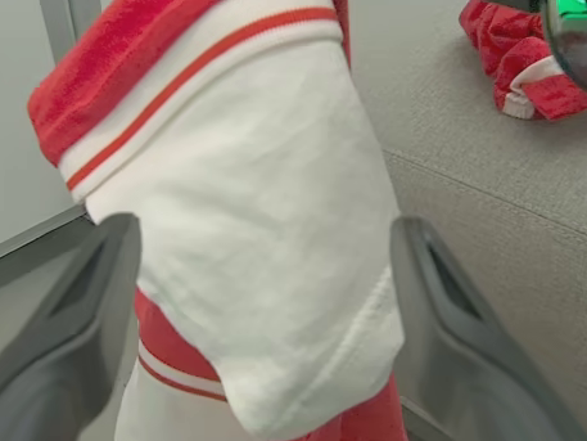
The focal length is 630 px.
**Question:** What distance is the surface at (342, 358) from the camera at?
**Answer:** 17.2 centimeters

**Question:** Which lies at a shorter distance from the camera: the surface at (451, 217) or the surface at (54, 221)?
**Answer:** the surface at (451, 217)

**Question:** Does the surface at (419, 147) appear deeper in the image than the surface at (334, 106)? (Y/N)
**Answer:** Y

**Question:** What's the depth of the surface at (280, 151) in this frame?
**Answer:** 16.5 centimeters

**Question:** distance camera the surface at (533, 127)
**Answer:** 47.7 centimeters

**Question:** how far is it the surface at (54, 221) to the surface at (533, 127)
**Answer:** 63.7 centimeters

